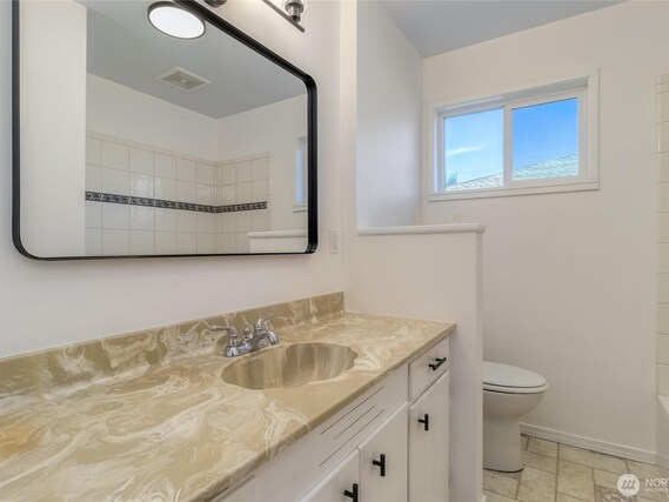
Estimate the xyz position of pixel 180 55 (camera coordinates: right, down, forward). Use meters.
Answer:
(-0.47, -0.60, 1.09)

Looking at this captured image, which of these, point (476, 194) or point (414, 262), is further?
point (476, 194)

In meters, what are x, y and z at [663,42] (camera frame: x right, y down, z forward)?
(1.80, -1.14, 1.80)

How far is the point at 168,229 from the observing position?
1047 mm

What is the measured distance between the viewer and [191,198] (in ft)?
3.66

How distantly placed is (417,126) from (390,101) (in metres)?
0.47

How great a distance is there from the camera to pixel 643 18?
186 cm

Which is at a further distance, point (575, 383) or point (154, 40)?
point (575, 383)

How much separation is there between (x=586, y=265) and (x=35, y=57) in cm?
252

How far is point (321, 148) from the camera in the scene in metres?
1.69

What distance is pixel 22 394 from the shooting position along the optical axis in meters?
0.75

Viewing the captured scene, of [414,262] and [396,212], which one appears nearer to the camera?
[414,262]

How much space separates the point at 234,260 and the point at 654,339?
2234 mm

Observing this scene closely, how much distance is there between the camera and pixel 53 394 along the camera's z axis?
2.58ft

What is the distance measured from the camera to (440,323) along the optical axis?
1.46m

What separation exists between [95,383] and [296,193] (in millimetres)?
986

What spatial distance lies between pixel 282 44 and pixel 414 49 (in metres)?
1.35

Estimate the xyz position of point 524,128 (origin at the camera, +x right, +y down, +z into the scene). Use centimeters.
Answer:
(130, -83, 229)

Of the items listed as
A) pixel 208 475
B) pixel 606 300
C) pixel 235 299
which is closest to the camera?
pixel 208 475

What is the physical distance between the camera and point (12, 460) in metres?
0.56

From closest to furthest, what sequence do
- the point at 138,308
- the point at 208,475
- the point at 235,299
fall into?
the point at 208,475
the point at 138,308
the point at 235,299

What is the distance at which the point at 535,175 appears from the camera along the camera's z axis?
2207 millimetres

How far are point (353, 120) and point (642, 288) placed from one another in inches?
72.6
